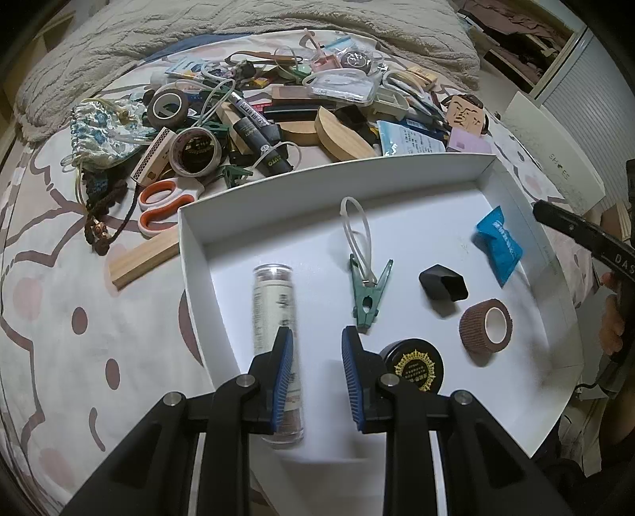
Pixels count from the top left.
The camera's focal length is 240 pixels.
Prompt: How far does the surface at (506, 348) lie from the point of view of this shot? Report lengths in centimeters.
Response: The camera is 17.1 centimeters from the surface at (506, 348).

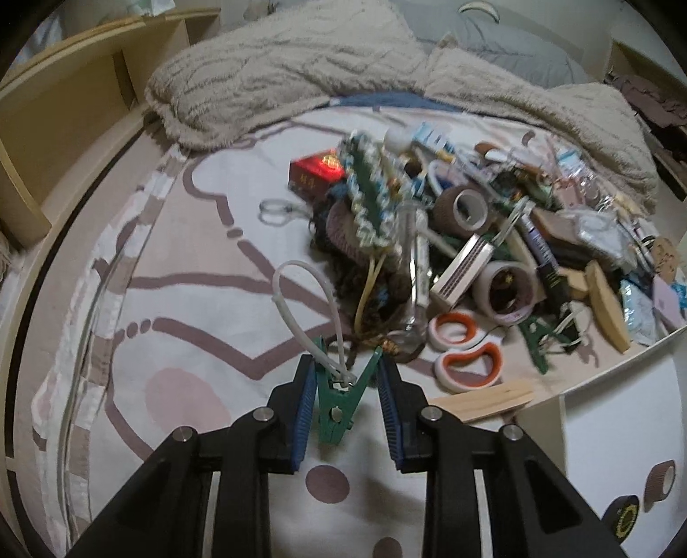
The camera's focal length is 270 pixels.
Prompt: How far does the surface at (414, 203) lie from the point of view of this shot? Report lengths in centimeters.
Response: The camera is 20.0 centimeters from the surface at (414, 203).

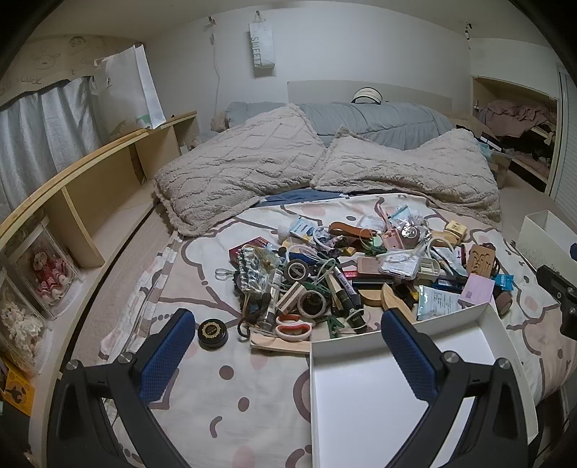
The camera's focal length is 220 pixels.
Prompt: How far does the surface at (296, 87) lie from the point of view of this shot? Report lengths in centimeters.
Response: The camera is 102.1 centimeters from the surface at (296, 87).

